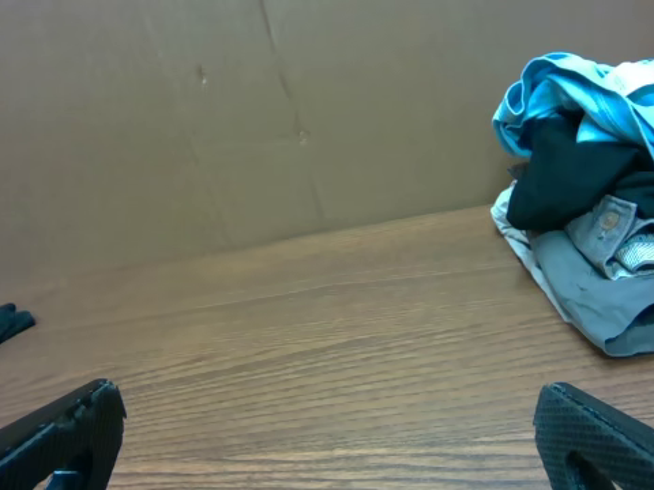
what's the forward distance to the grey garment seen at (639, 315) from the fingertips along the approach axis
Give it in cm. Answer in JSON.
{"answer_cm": 18.9}
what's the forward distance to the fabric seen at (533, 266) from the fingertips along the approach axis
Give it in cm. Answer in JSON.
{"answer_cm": 30.6}
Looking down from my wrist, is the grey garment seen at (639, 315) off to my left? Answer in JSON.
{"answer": false}
